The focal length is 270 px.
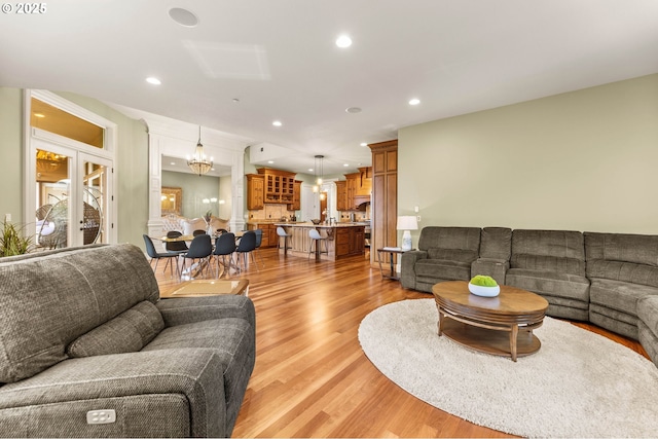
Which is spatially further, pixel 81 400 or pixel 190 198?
pixel 190 198

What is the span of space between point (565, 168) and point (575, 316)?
2.02 m

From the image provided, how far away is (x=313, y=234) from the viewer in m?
7.05

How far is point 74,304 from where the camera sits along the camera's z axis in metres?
1.24

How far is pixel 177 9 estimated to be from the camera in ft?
7.27

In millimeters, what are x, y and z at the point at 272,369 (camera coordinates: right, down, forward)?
(-440, 1180, 2152)

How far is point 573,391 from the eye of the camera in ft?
6.03

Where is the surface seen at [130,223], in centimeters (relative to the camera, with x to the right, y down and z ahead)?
(-459, 9, 632)

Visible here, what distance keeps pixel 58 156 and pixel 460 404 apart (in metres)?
6.45

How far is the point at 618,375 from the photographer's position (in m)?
2.00

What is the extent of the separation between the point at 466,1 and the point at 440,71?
1040mm

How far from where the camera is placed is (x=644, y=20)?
7.75ft

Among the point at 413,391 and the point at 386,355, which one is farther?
the point at 386,355

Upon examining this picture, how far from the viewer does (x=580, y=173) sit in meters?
3.71

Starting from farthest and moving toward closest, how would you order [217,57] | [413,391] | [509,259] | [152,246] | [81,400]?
[152,246] > [509,259] > [217,57] > [413,391] > [81,400]

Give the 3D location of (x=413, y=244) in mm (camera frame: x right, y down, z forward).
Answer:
(1605, 467, 5184)

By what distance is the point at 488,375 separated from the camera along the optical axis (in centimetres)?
201

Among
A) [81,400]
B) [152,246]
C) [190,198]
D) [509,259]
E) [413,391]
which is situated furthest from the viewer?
[190,198]

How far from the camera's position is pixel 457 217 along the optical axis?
186 inches

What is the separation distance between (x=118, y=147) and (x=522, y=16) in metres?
7.17

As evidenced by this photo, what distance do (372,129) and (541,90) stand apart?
2.55 metres

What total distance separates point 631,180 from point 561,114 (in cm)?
118
